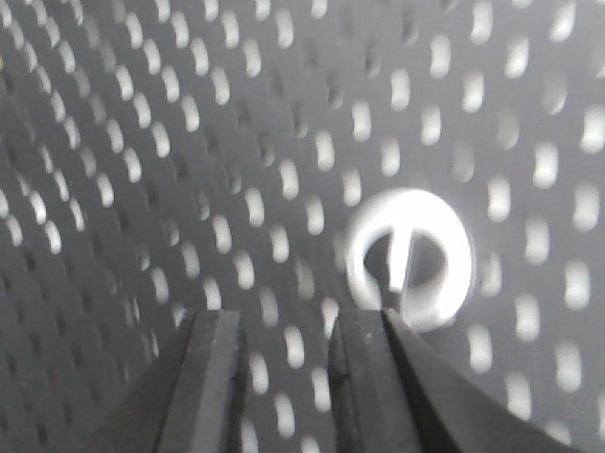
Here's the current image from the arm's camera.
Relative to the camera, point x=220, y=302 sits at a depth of 18.0 centimeters.
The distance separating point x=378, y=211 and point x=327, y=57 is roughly 5.8 centimeters.
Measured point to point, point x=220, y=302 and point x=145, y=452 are 11.4 centimeters apart.
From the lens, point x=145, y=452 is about 6.7 centimeters away.
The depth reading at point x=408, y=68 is 16.4 centimeters.
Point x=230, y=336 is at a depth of 9.6 centimeters.
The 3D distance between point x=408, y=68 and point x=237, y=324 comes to 10.5 centimeters.
